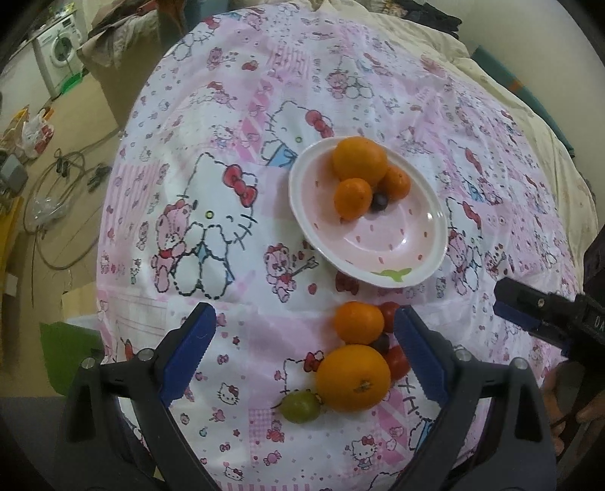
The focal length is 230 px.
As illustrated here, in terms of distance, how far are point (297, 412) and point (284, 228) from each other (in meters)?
0.165

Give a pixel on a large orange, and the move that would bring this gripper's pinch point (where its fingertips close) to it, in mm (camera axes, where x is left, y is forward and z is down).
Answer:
[352, 377], offset (-36, 18, 65)

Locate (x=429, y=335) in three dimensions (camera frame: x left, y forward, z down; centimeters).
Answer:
(-5.1, 8.0, 3.8)

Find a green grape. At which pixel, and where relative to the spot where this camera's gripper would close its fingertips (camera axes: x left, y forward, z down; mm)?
[300,406], offset (2, 16, 91)

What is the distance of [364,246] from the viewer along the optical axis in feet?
0.798

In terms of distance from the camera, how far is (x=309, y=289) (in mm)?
210

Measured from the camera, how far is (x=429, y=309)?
0.742ft

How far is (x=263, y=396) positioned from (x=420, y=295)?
19.0 centimetres

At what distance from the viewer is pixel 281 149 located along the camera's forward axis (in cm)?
25.5

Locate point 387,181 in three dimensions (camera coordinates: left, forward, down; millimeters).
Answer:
(-99, 258, -72)

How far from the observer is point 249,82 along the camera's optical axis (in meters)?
0.279

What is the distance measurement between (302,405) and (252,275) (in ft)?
0.382

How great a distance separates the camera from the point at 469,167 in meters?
0.338

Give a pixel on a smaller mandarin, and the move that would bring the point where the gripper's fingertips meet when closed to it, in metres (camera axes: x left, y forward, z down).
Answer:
(358, 323), offset (-0.045, 0.050, 0.032)

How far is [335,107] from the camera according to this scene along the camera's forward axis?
316 mm

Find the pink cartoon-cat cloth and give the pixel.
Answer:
(211, 234)

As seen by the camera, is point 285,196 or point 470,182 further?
point 470,182

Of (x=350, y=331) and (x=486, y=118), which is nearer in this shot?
(x=350, y=331)

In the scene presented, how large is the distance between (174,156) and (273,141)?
115mm

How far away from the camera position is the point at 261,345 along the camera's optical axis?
0.573 feet

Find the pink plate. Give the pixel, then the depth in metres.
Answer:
[381, 241], 0.251 metres
